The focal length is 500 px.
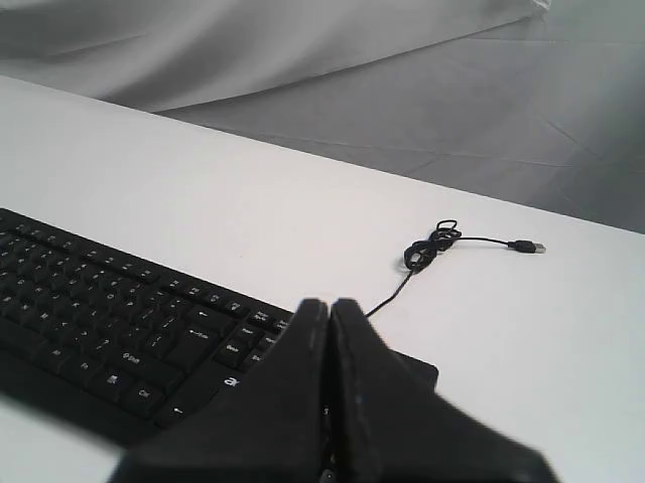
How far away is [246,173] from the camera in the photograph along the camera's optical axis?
26.14 inches

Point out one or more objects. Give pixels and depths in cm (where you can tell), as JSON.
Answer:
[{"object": "keyboard", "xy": [112, 322], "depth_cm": 35.5}, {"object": "cable", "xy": [428, 246]}]

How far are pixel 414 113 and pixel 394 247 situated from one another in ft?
2.248

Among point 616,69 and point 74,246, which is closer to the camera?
point 74,246

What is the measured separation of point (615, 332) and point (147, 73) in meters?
1.272

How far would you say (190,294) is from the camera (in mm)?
392

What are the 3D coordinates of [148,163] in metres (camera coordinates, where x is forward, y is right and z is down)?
(0.660, -0.229, -0.078)

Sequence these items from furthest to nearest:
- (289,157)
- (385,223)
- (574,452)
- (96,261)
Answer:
(289,157) > (385,223) > (96,261) > (574,452)

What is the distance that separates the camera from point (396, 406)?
69 millimetres

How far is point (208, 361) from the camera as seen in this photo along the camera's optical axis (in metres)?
0.336

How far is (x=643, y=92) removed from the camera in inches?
37.82

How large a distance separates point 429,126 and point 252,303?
86.4 cm

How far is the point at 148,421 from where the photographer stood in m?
0.293

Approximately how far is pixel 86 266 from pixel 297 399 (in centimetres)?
38.5

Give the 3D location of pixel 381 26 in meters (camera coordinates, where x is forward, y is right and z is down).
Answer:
(1.081, 0.129, -0.424)

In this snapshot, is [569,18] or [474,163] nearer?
[569,18]

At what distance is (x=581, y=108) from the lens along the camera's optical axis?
1015 millimetres

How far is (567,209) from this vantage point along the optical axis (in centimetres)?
111.0
